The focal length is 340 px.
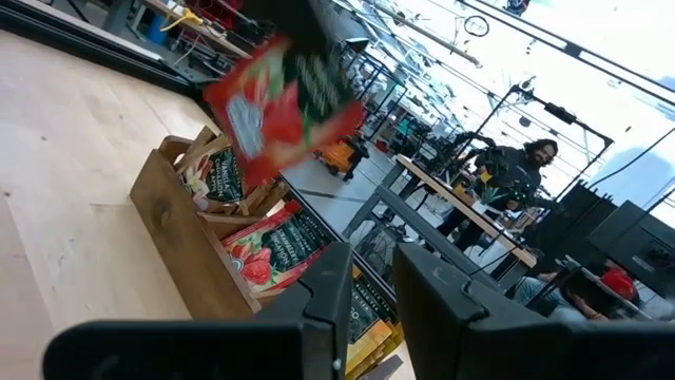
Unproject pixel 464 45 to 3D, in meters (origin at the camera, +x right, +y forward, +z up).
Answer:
(1.418, 3.861, 1.656)

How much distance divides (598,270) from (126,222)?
2879 millimetres

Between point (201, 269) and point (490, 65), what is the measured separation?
4.146 meters

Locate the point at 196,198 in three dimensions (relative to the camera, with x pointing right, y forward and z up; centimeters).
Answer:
(-10.6, 25.0, -0.6)

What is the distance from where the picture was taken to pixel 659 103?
2.869m

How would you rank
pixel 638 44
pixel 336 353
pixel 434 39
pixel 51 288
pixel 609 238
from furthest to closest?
pixel 434 39 → pixel 638 44 → pixel 609 238 → pixel 51 288 → pixel 336 353

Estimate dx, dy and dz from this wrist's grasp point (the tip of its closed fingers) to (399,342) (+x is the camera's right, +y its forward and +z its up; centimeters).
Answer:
(2.7, 10.5, -7.7)

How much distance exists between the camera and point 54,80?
0.368 m

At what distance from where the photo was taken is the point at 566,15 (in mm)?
3180

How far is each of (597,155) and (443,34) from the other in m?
2.137

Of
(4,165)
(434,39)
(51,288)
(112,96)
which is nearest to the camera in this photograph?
(51,288)

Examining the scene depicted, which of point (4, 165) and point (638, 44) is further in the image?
point (638, 44)

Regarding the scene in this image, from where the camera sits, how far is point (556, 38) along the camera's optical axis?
126.58 inches

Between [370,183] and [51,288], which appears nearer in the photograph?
[51,288]

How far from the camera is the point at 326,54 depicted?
0.158m

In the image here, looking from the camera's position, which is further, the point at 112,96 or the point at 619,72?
the point at 619,72

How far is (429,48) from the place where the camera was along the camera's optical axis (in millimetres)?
4092

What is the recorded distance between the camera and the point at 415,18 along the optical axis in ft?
13.762

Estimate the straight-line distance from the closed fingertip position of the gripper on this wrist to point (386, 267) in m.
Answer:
1.947

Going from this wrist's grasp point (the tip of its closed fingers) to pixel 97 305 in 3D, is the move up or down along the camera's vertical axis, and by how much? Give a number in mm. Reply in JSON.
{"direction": "down", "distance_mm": 48}

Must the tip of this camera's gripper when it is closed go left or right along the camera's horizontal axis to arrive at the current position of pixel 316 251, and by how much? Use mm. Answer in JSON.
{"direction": "left", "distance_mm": 28}

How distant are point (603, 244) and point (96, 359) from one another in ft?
9.460

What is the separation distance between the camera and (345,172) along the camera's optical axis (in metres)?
4.193

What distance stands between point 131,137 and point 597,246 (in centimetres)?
277.8

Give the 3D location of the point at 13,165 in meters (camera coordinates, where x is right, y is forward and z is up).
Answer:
(-0.234, 0.241, 0.019)

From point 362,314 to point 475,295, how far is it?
169 mm

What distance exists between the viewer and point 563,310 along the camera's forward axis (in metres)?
2.355
